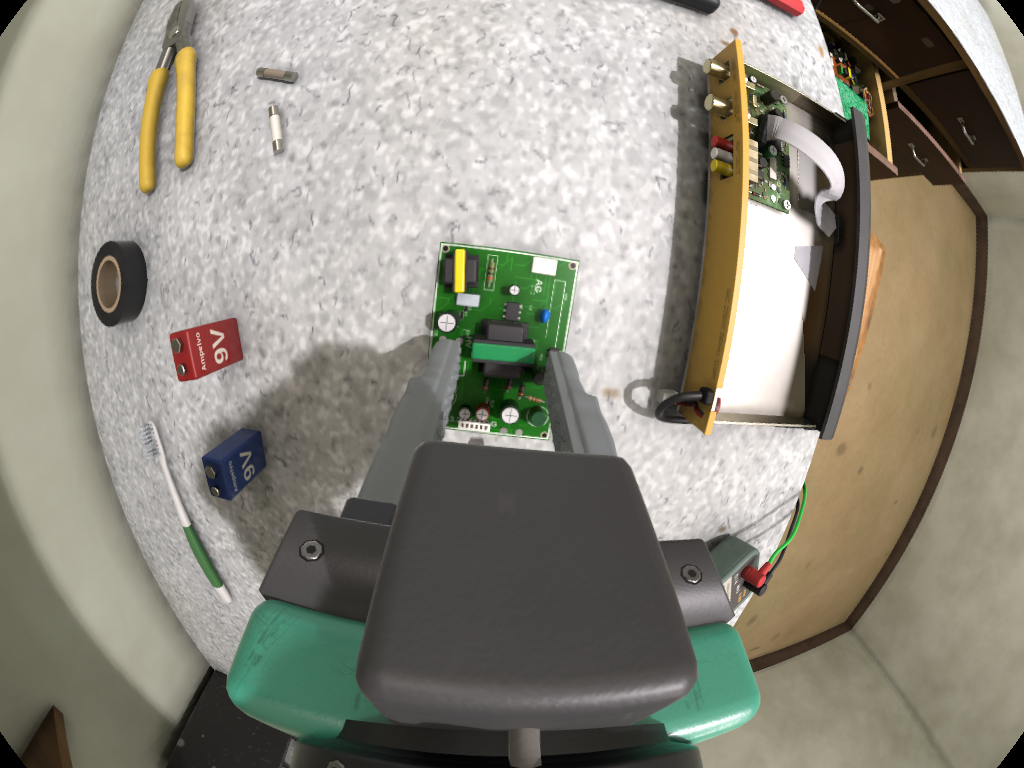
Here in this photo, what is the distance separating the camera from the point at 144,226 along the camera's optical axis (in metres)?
0.15

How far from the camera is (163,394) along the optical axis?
0.19 metres

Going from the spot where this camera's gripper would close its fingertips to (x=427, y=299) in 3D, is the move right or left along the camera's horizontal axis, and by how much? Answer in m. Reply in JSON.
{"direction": "left", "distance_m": 0.039}

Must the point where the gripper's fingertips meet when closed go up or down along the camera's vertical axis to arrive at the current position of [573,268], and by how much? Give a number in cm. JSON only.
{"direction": "up", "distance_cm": 4.8}

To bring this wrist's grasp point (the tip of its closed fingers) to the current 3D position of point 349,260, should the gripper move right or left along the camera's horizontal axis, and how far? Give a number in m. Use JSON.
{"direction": "left", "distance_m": 0.080}

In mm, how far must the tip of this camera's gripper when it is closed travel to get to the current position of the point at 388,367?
66

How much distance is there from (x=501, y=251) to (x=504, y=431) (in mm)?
94

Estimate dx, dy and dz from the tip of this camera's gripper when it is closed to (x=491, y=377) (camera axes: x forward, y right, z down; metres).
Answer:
(0.025, -0.007, 0.006)

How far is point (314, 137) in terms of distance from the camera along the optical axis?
0.15m

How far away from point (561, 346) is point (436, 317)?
2.57 inches

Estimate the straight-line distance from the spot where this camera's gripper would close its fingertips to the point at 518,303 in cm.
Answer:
3.2

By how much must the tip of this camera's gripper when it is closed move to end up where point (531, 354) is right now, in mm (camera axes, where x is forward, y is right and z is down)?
(5, 13, -4)

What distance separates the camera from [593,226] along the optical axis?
174 millimetres

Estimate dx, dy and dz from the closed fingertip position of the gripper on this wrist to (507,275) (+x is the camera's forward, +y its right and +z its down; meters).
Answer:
(0.010, 0.002, -0.044)

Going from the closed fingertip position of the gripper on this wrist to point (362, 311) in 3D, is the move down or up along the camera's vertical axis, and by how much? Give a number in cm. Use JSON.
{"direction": "up", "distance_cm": 2.8}

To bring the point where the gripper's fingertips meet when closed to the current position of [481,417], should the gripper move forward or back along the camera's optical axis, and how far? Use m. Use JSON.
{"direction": "forward", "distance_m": 0.022}

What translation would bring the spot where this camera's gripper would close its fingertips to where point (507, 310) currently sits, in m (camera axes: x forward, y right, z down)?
(0.012, 0.002, -0.026)

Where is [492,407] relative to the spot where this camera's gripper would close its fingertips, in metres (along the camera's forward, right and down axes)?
(0.029, -0.006, 0.022)

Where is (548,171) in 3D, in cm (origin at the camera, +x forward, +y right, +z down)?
(16.5, 1.8, -10.6)

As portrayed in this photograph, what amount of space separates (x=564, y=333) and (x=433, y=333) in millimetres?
67
